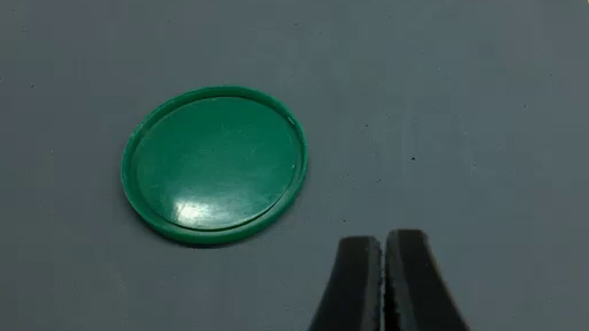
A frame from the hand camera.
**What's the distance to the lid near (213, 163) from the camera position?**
approx. 329 mm

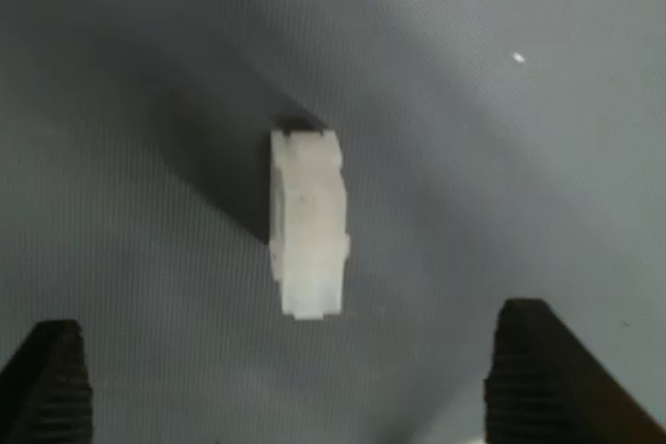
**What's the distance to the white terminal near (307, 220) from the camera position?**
approx. 137 mm

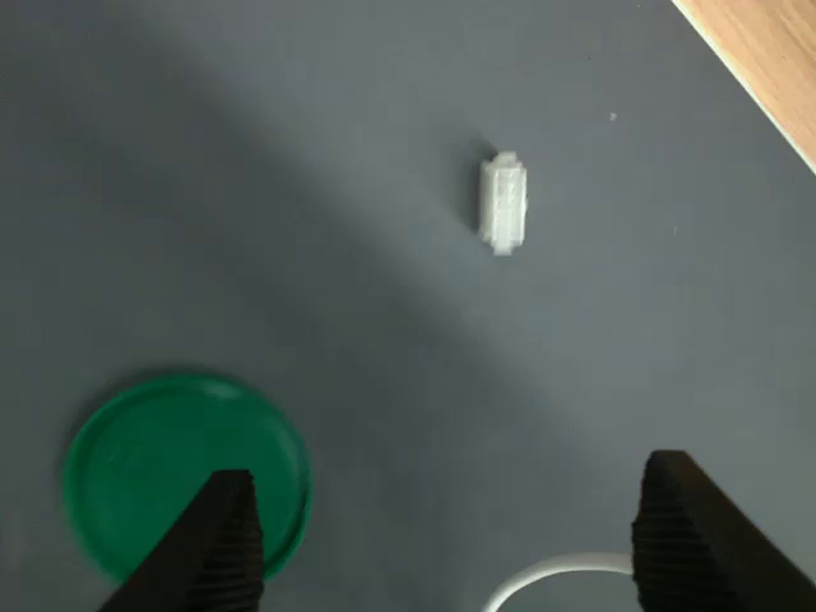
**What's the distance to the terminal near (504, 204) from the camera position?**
approx. 241 mm

